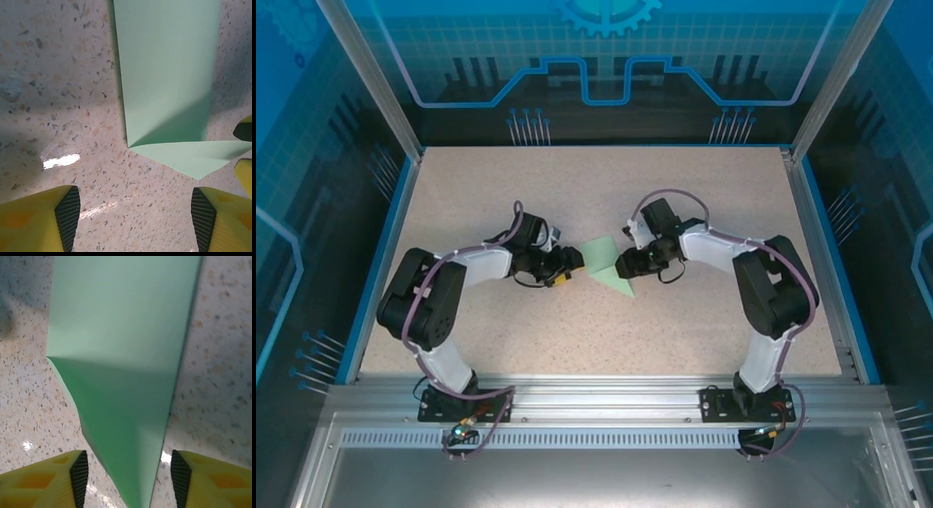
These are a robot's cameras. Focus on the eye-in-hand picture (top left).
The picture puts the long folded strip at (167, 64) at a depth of 138 mm.
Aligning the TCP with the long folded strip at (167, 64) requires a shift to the right.
